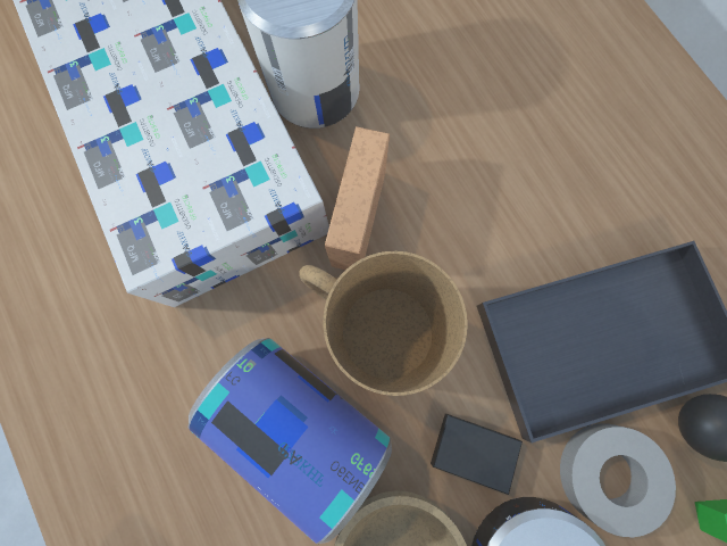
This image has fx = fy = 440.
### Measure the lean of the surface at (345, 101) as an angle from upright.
About 0°

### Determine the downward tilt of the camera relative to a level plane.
About 78°

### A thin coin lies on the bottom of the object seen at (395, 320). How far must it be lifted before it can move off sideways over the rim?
About 0.09 metres

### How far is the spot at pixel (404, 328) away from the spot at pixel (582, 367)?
About 0.13 metres

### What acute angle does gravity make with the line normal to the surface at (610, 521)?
About 0°

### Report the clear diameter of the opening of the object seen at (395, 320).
About 0.08 metres

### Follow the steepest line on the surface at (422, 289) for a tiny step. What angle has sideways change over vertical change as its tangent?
About 4°

